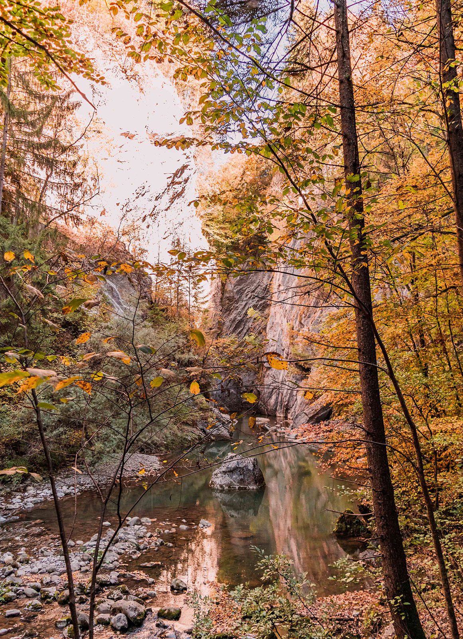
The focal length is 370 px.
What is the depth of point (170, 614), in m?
4.90
